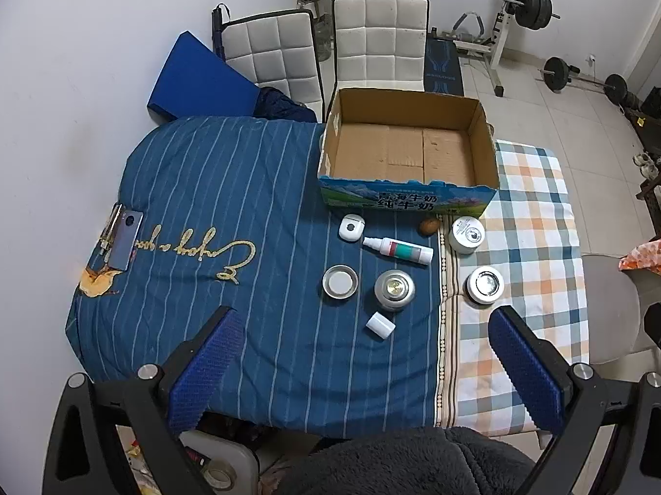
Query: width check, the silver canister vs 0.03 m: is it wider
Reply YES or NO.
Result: YES.
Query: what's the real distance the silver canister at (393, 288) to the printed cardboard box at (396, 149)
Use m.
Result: 0.332 m.
